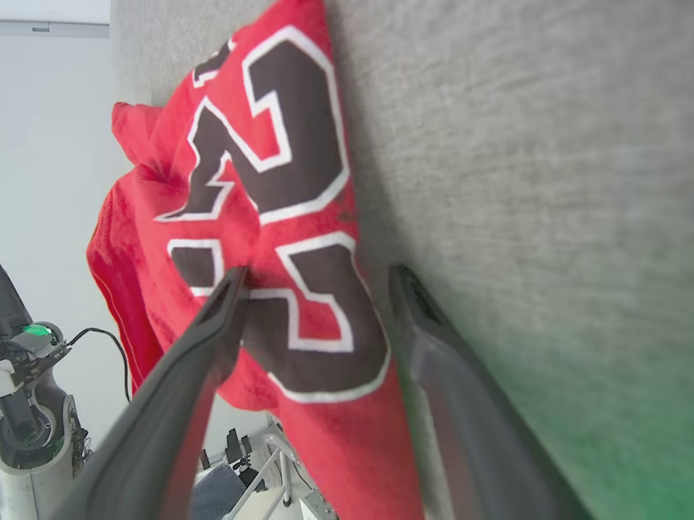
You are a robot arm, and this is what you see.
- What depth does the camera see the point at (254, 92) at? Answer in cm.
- about 8.0 cm
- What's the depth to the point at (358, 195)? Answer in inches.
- about 3.7 in
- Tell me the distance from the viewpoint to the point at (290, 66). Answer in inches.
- about 3.0 in
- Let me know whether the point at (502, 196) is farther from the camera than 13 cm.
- no
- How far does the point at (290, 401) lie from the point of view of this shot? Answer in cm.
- about 9.5 cm
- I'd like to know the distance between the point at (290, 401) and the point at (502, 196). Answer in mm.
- about 72 mm
